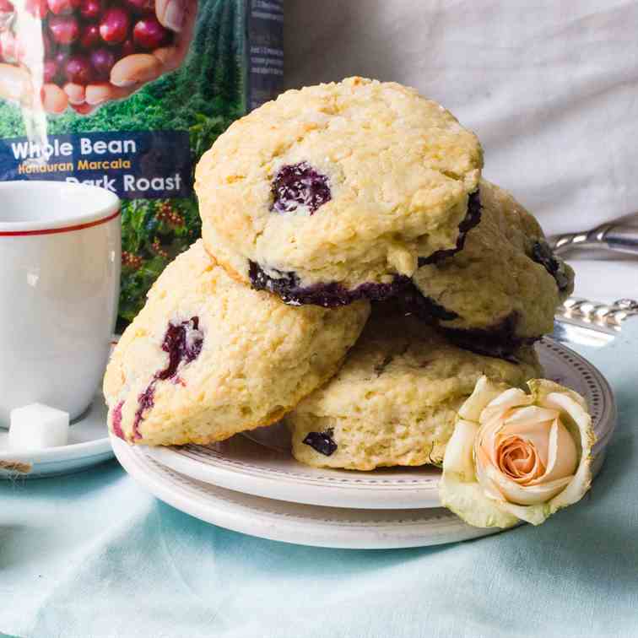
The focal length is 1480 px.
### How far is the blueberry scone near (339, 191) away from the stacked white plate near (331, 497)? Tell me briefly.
About 8.6 centimetres.

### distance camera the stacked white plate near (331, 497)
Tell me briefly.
Looks like 41.8 centimetres.

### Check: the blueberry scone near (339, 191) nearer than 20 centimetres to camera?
no

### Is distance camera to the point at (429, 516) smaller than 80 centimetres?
yes

